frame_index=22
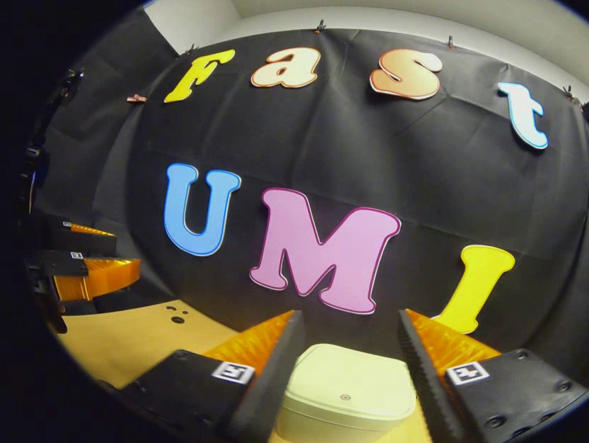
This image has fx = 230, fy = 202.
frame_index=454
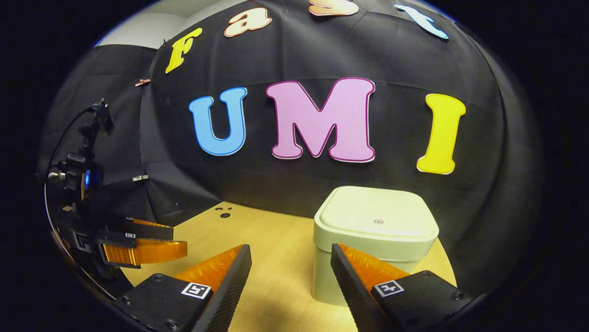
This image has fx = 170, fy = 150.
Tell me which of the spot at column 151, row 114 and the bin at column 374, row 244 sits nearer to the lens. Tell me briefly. Looks like the bin at column 374, row 244.
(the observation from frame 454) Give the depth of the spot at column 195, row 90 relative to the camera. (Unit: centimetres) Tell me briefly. Approximately 60.7 cm.
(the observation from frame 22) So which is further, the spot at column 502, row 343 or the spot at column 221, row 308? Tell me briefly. The more distant is the spot at column 221, row 308.
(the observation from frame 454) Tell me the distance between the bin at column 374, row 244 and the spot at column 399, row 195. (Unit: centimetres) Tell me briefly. It's about 17.2 cm.
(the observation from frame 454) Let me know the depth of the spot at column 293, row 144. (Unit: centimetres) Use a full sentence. The camera is 57.5 cm from the spot at column 293, row 144.
